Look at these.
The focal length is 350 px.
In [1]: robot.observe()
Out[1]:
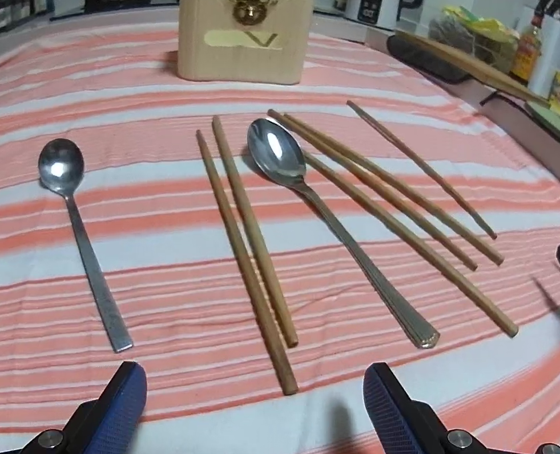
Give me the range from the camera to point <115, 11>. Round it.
around 25 inches
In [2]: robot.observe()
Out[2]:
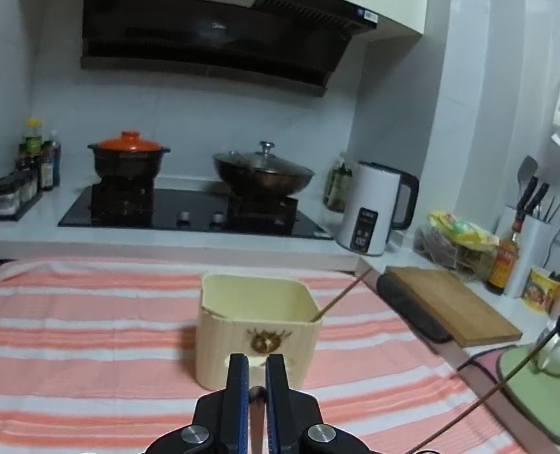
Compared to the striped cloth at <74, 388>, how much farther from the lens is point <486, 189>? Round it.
around 24 inches
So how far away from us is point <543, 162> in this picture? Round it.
around 37 inches
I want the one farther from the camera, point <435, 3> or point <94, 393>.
point <435, 3>
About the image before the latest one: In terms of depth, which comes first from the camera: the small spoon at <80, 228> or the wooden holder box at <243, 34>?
the small spoon
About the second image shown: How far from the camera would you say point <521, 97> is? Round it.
around 34 inches
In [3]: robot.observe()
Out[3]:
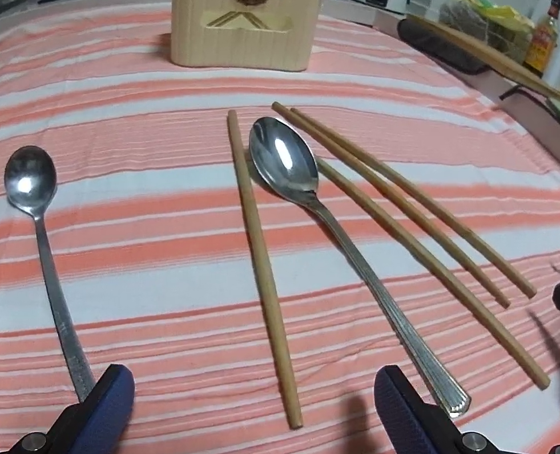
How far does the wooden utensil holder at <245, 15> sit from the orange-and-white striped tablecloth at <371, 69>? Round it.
around 8 inches
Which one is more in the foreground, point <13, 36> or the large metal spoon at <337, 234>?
the large metal spoon at <337, 234>
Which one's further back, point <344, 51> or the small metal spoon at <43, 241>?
point <344, 51>
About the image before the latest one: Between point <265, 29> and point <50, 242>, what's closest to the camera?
point <50, 242>
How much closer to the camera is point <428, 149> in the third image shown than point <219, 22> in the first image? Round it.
3 inches
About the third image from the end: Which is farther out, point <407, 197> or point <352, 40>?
point <352, 40>
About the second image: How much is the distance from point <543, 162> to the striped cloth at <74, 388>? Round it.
around 54 inches
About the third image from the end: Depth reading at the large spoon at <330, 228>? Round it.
around 9 inches
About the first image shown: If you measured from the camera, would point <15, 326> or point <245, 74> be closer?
point <15, 326>
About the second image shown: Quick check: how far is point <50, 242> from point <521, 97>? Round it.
around 53 inches
